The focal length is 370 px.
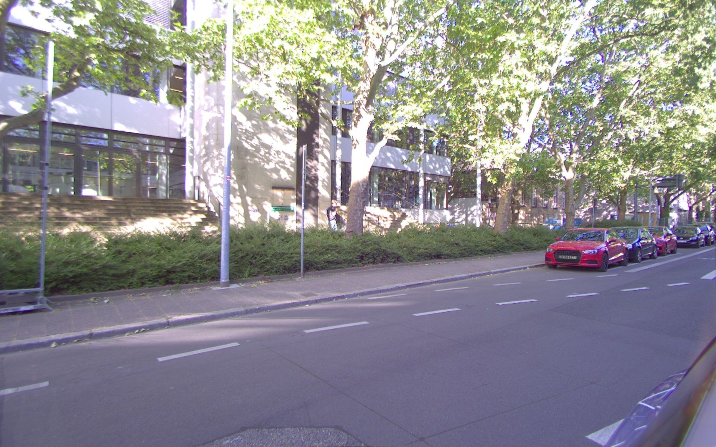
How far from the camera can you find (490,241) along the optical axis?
15577mm

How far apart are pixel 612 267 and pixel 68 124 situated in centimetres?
2294

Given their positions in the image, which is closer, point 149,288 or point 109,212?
point 149,288

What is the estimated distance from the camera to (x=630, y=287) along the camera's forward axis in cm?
857

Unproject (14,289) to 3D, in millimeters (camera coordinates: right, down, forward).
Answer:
(-5212, 1042, 5697)

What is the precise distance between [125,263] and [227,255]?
2.02m

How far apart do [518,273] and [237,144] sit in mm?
12523

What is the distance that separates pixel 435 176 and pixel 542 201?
2757 cm

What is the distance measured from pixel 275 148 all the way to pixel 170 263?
430 inches

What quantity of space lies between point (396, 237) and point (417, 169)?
1916cm

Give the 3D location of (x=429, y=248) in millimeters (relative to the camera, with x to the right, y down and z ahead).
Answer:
(2611, 975, 12771)

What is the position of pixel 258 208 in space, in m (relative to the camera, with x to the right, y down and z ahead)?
(-4.42, -0.50, 17.25)

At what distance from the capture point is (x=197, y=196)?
16.5m

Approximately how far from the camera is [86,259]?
22.6 ft

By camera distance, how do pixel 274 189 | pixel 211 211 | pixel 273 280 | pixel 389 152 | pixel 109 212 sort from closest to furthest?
pixel 273 280 → pixel 109 212 → pixel 211 211 → pixel 274 189 → pixel 389 152

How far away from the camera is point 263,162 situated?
17410 mm

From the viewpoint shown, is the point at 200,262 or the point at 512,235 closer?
the point at 200,262

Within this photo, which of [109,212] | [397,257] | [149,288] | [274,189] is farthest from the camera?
[274,189]

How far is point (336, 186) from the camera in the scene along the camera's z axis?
21248 millimetres

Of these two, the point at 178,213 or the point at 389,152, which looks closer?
the point at 178,213

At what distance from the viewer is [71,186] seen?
1689cm

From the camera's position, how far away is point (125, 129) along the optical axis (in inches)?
707

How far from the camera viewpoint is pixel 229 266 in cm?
819
